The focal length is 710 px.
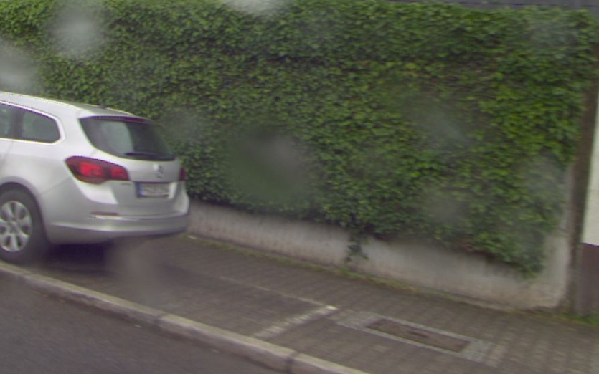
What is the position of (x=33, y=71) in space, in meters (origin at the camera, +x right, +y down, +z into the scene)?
(-4.04, -1.69, 10.25)

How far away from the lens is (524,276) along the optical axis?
7.95 meters

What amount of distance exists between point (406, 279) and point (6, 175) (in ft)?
15.2

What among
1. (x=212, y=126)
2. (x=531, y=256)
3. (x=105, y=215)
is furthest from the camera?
(x=212, y=126)

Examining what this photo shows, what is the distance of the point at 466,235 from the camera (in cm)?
793

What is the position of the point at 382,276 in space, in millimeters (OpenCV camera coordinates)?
(923, 972, 8420)

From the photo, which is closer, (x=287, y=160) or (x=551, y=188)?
(x=551, y=188)

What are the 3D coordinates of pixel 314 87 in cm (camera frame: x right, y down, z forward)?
(17, -115, 855)

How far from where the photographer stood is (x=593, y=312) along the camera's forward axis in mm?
7770

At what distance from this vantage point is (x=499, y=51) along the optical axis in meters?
7.82

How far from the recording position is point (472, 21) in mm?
7922

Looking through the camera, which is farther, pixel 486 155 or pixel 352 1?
pixel 352 1

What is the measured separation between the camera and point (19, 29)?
34.1 ft

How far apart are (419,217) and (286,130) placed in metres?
1.83

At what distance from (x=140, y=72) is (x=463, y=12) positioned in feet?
13.9

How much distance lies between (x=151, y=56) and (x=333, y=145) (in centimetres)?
288

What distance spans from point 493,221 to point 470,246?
0.36m

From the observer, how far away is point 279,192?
344 inches

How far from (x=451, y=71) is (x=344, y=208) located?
6.23 ft

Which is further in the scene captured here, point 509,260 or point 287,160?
point 287,160

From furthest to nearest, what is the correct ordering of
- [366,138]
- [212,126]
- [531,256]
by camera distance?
[212,126] > [366,138] > [531,256]

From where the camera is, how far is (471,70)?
26.2ft

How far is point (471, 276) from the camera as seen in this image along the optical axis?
8.23 meters
